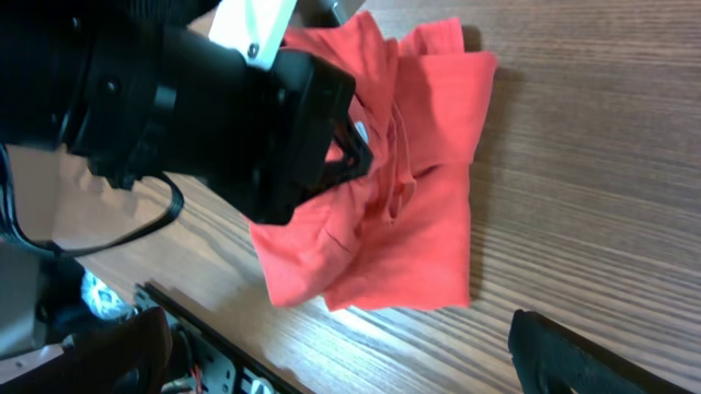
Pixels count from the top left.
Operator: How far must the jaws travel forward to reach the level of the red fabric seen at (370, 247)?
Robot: 18.5 centimetres
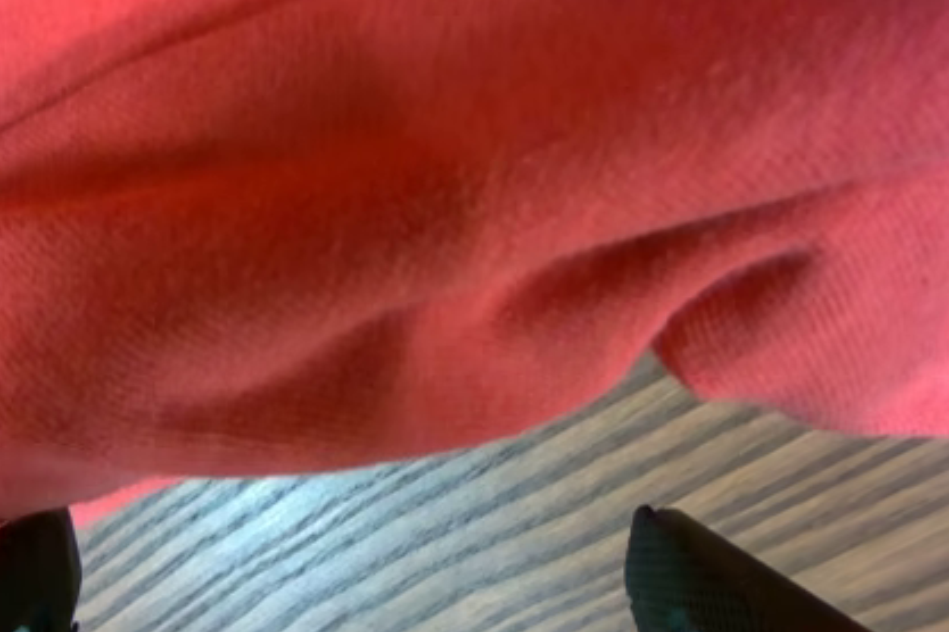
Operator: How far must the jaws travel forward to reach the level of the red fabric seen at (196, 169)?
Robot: 2.0 centimetres
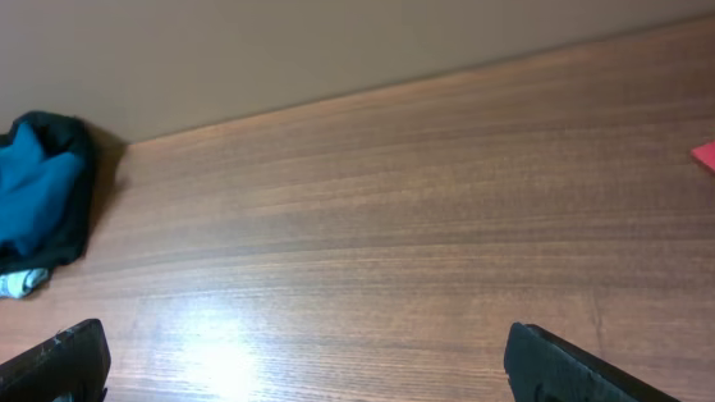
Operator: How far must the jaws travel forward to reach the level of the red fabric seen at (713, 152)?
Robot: 26.2 centimetres
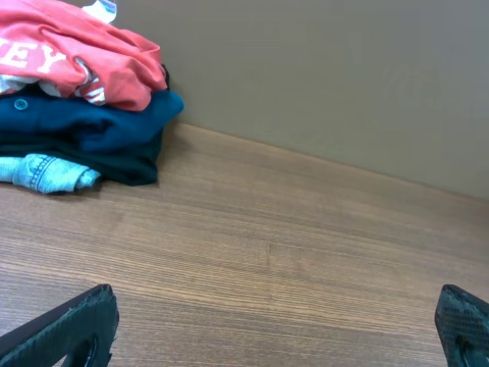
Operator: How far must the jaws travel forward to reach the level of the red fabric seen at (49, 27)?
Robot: 31.6 centimetres
